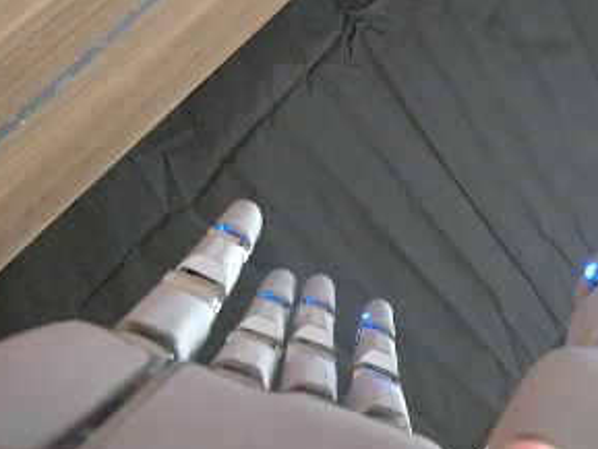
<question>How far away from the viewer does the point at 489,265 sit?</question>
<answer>Close to 35.3in.</answer>
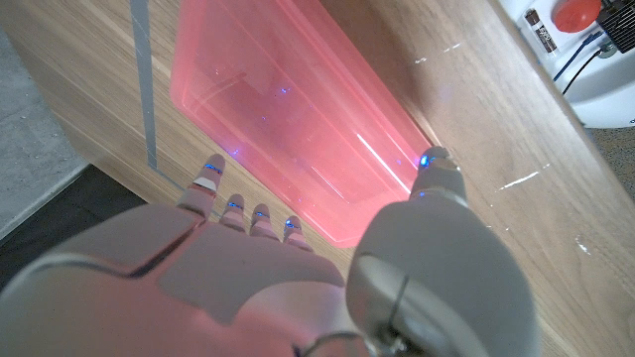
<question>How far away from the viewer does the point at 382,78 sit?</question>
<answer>Close to 5.9in.</answer>
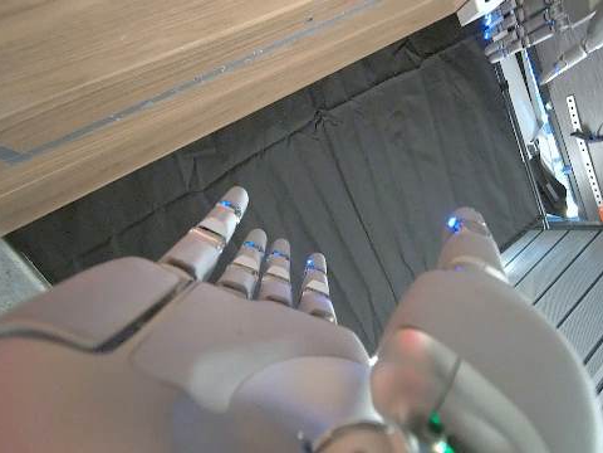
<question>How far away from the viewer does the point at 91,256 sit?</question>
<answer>Close to 28.2in.</answer>
